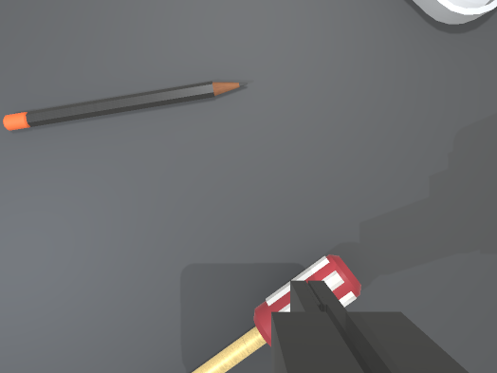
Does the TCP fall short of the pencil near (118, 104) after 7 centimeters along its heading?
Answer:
No
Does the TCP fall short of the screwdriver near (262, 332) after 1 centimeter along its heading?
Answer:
Yes
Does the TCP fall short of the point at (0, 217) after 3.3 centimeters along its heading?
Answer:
Yes
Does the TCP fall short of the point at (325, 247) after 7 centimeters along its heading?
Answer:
No
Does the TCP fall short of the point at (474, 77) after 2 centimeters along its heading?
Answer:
Yes
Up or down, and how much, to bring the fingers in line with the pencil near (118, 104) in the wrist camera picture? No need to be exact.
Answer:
8 centimeters up
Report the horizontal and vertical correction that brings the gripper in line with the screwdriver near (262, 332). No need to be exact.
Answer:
1 centimeter to the left; 2 centimeters down
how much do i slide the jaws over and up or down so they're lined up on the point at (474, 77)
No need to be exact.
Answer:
8 centimeters to the right; 9 centimeters up
